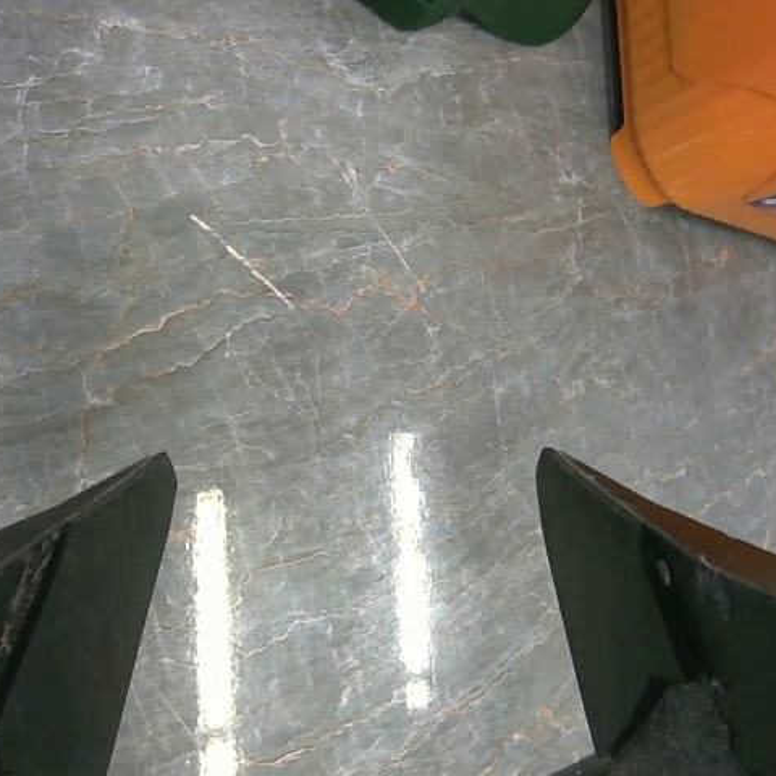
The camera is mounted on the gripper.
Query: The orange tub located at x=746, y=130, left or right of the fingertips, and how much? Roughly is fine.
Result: Probably 25 cm to the right.
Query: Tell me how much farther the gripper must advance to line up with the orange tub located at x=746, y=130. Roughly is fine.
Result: It's 31 cm.
